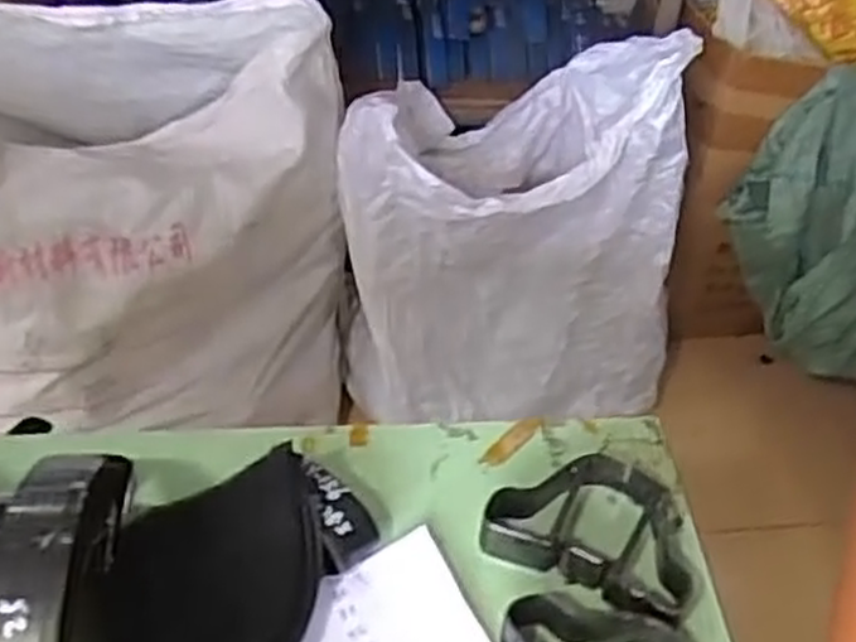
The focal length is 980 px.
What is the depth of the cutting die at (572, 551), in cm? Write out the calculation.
Endpoints: (486, 503), (694, 589)
Real span ≈ 14.0 cm
Span in pixels = √((694 - 486)² + (589 - 503)²) = 225 px
Distance = focal length · real span / span in pixels = 980 · 14.0 / 225 = 61.0 cm
